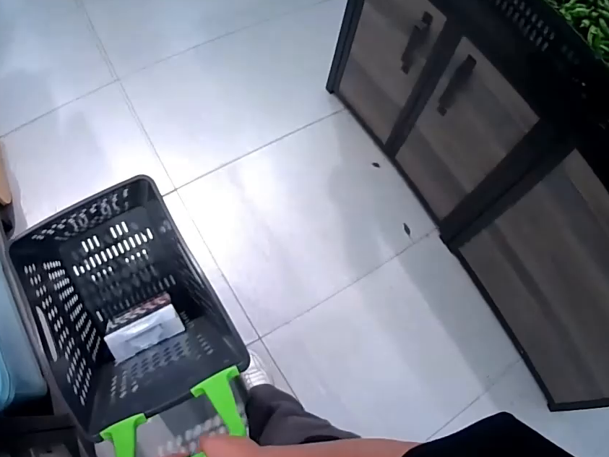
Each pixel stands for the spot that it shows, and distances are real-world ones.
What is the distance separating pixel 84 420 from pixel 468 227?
1297 mm

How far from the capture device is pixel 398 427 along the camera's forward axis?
1.414 metres

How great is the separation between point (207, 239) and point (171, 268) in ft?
0.731

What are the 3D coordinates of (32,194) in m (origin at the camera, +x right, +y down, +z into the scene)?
(-1.097, -0.120, 1.560)

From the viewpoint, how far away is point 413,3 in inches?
44.87

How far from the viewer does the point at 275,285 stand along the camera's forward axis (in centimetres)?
149.2

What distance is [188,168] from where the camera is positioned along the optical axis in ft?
5.258

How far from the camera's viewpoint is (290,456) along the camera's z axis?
511 mm

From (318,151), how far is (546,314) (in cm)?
105.2

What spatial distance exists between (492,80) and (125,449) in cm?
119.8

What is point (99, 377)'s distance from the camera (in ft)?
3.305

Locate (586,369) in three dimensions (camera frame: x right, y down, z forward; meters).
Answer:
(0.960, 0.491, 1.235)

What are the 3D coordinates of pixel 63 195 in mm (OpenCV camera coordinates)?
(-935, -117, 1552)

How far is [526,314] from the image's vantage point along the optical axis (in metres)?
1.394

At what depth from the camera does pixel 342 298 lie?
1.535 metres

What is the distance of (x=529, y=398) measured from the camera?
1.468 metres

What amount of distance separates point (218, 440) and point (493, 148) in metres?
1.041
